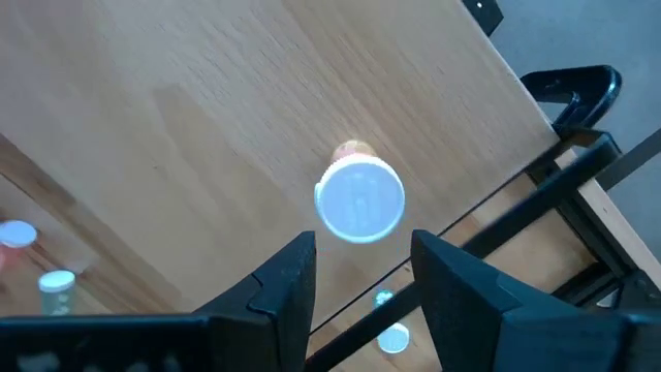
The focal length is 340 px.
Between the orange bottle at (358, 196) and pixel (198, 91), the one that comes first in depth is the orange bottle at (358, 196).
How much farther pixel (68, 219) is than pixel (63, 82) from the camera: 7 inches.
The camera is separated from pixel (635, 258) by 12 inches.
